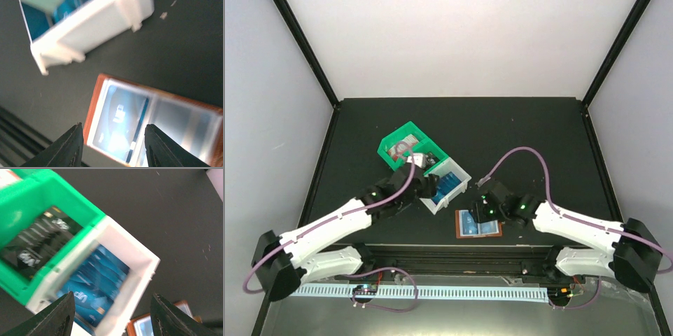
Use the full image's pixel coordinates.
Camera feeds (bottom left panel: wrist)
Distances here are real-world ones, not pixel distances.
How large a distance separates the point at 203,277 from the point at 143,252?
9.62 inches

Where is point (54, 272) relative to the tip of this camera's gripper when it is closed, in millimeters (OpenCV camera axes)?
(-73, -9, 76)

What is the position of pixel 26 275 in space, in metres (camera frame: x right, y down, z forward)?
(-0.140, 0.035, 0.221)

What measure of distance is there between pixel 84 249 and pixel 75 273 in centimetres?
5.9

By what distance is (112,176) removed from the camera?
0.398m

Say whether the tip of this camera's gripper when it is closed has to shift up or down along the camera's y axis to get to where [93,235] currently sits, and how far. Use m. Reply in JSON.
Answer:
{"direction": "up", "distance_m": 0.060}

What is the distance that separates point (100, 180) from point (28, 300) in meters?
0.341

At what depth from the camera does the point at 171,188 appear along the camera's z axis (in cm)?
48.1

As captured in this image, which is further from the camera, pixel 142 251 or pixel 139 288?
pixel 142 251

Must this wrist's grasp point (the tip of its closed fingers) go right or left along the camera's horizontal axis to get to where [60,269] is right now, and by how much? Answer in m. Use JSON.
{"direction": "left", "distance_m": 0.067}

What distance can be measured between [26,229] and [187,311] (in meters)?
0.362

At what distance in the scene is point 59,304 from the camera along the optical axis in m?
0.072

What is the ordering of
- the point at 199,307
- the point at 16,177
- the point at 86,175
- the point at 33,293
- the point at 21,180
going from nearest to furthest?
the point at 33,293
the point at 21,180
the point at 16,177
the point at 199,307
the point at 86,175

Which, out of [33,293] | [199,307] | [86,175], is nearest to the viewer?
[33,293]

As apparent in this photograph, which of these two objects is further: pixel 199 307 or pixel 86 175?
pixel 86 175

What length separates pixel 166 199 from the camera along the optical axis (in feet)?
1.461

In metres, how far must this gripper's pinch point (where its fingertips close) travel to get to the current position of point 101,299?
0.154

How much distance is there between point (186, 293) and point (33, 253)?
0.343 meters

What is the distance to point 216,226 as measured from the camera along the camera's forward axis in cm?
48.2

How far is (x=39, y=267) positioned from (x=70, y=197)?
13.3 cm

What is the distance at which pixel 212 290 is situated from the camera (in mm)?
360

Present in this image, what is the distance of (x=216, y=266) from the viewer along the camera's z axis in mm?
400

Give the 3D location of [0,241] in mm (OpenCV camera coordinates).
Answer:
(-180, -19, 219)

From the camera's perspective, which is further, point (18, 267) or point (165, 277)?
point (165, 277)

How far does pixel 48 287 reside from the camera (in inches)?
6.80

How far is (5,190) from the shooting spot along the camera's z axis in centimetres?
18.8

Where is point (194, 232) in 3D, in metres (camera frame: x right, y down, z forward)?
(0.263, -0.065, 0.427)
